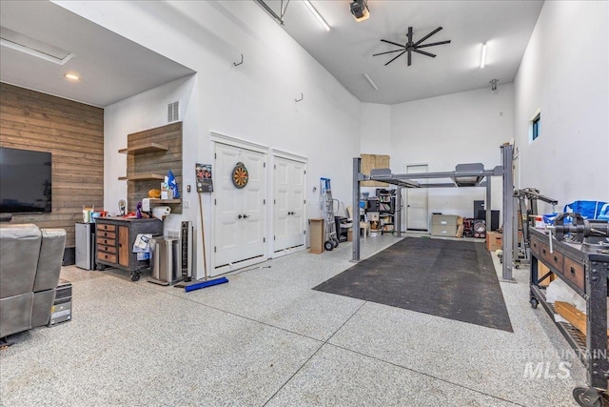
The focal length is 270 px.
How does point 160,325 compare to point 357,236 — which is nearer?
point 160,325

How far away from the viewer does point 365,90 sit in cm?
922

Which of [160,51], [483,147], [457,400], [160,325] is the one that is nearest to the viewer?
[457,400]

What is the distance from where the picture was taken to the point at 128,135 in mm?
5129

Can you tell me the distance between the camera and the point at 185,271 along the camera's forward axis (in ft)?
13.5

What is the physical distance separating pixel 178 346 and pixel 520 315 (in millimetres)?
3437

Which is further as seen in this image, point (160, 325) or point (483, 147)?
point (483, 147)

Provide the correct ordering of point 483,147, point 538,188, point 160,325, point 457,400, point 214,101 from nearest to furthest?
point 457,400
point 160,325
point 214,101
point 538,188
point 483,147

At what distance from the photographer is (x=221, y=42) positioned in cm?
445

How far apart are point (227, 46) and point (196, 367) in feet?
15.2

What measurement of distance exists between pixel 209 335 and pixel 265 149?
3739mm

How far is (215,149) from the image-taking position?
440cm

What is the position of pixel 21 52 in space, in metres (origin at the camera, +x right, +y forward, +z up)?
(-3.77, 3.62, 2.00)

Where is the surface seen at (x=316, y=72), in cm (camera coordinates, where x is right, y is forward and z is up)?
(32, 724, 347)

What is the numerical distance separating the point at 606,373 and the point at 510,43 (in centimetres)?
757

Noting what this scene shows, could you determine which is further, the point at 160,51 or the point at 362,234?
the point at 362,234

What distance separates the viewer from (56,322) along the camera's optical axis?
2682mm

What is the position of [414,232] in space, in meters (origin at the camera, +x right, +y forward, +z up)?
(4.05, 10.04, -1.05)

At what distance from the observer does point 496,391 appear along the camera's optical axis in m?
1.74

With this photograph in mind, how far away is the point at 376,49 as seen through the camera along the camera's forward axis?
6.76 meters

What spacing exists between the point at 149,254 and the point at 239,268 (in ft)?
4.70

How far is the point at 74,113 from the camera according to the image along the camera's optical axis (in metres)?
5.24

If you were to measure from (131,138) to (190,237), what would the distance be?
249 cm
